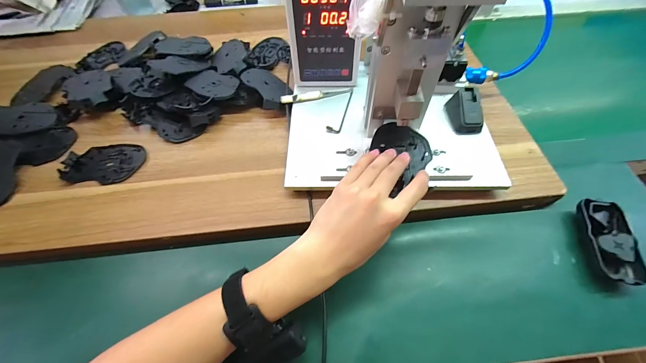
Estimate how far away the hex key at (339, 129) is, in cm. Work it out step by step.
Edge pixels: (353, 90), (327, 132)
True size ≈ 8.0 cm
Size in the image = √((353 − 327)² + (132 − 90)²) = 49 px
Focal length ≈ 280 px
Depth = focal length × true size ÷ size in the image = 280 × 8.0 ÷ 49 = 45.7 cm
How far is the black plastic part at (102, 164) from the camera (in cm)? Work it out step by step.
Edge pixels: (57, 171), (146, 160)
True size ≈ 13.8 cm
Size in the image = √((146 − 57)² + (171 − 160)²) = 90 px
Depth = focal length × true size ÷ size in the image = 280 × 13.8 ÷ 90 = 42.9 cm
